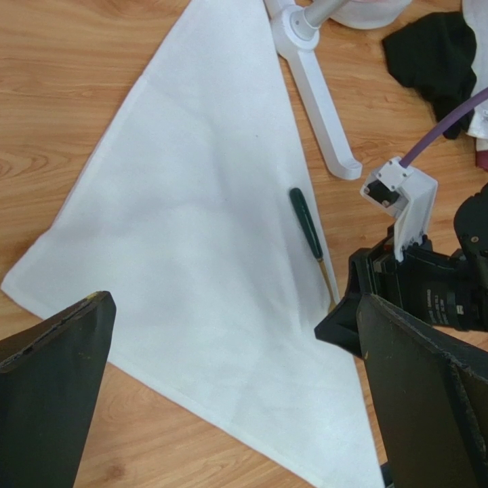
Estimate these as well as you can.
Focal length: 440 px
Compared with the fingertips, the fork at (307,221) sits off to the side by eight centimetres right.
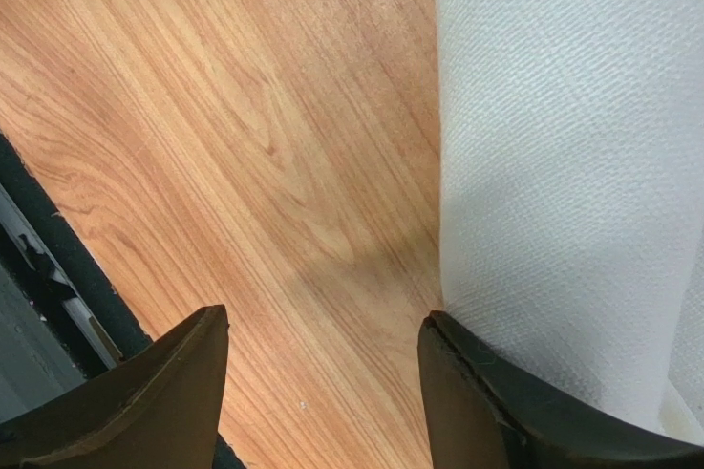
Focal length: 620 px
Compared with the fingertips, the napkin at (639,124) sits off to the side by six centimetres right.
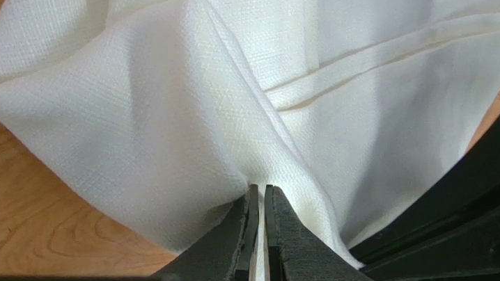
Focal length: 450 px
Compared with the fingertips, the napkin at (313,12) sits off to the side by two centimetres right.
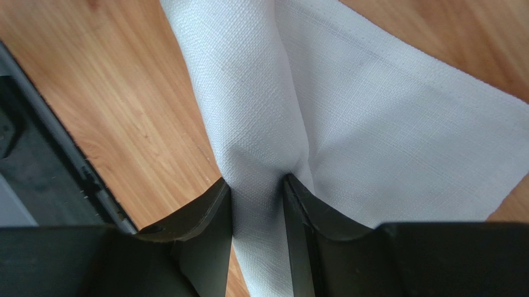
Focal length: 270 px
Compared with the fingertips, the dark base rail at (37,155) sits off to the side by twenty-three centimetres left.
